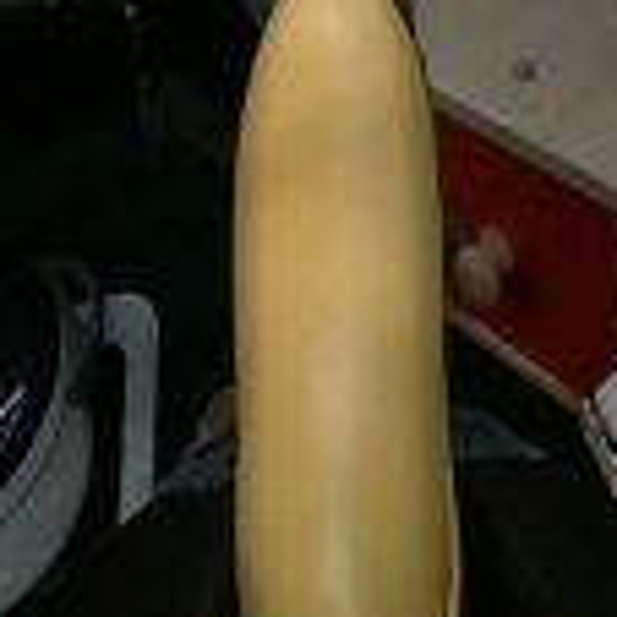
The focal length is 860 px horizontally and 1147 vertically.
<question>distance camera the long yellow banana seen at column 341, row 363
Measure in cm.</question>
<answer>9.6 cm</answer>
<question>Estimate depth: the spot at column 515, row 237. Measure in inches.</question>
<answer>12.6 in</answer>
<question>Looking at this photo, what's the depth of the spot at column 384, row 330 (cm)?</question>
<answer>9.7 cm</answer>
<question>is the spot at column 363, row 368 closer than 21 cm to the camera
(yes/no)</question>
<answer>yes</answer>
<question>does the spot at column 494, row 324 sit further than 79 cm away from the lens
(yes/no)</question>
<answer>no</answer>
